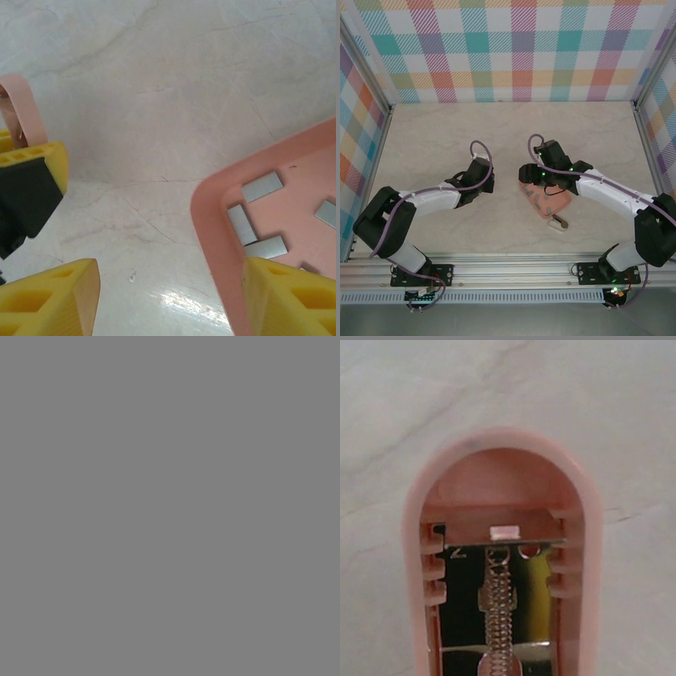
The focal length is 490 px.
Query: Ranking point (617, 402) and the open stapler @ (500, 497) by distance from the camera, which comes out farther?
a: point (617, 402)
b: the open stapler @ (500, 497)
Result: a: point (617, 402)
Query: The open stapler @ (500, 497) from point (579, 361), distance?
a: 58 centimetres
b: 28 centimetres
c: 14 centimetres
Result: c: 14 centimetres
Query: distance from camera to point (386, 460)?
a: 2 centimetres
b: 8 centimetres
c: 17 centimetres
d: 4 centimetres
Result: c: 17 centimetres
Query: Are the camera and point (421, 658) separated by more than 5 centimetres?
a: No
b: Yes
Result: b: Yes
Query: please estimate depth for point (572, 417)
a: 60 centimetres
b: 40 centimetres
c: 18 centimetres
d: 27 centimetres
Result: c: 18 centimetres
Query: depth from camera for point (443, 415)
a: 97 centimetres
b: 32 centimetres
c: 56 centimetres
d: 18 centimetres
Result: d: 18 centimetres
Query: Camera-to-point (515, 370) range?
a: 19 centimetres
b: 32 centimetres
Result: a: 19 centimetres
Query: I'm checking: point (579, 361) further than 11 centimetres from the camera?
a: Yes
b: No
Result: a: Yes
